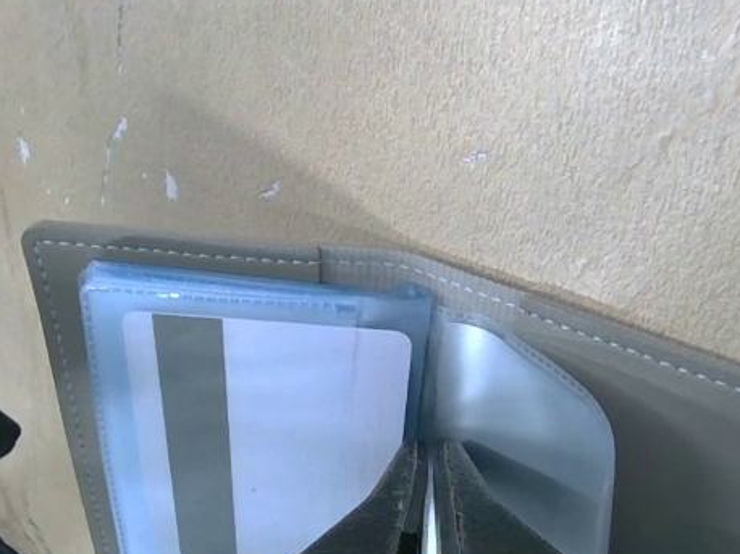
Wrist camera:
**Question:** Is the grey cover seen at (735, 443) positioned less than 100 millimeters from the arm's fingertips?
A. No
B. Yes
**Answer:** B. Yes

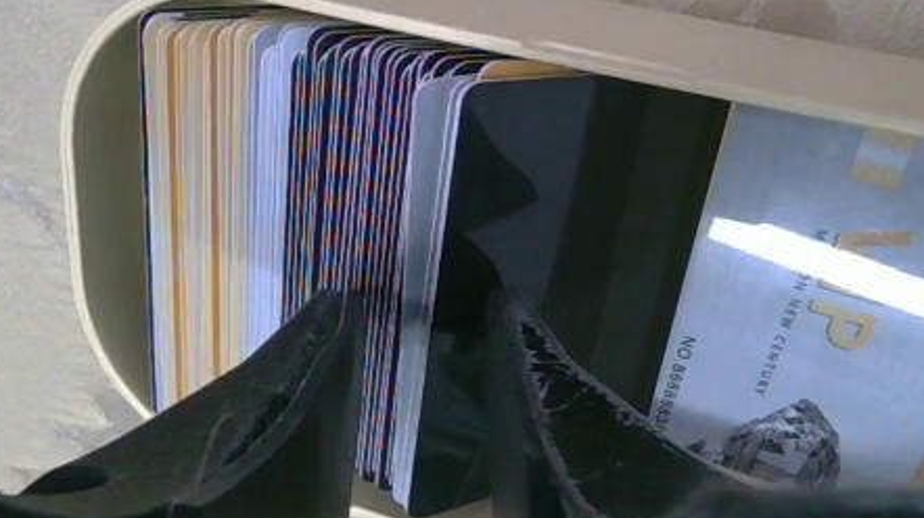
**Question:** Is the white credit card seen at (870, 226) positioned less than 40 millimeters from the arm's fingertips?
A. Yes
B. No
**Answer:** B. No

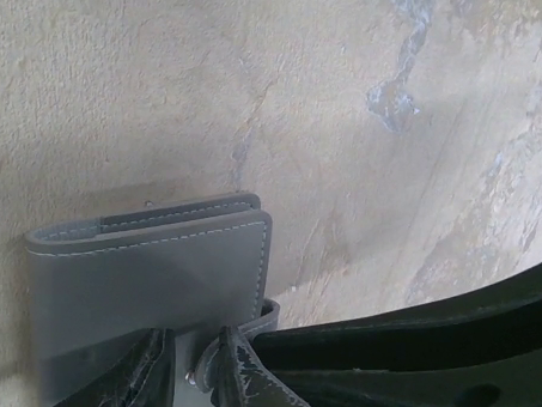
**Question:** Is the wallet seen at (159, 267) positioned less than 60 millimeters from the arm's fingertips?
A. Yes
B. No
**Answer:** A. Yes

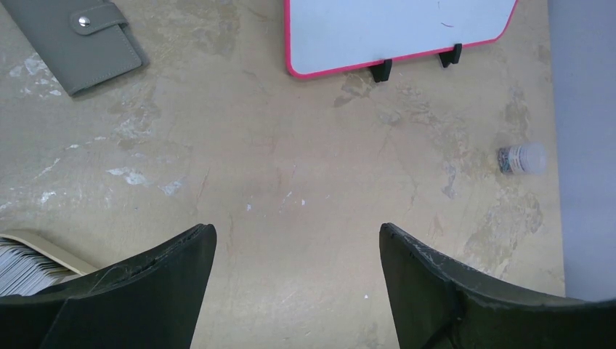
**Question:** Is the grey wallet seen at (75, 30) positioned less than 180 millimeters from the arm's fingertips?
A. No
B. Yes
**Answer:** A. No

